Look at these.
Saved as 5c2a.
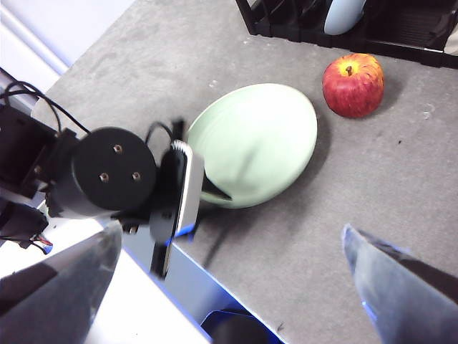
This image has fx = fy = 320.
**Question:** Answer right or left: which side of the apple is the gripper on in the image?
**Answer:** Left

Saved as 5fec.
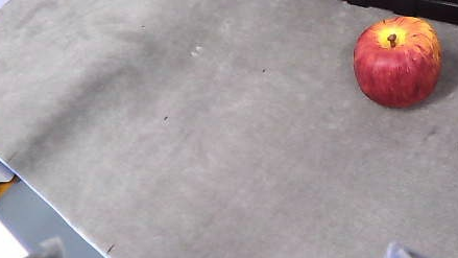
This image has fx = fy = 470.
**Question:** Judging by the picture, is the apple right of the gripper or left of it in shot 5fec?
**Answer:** Right

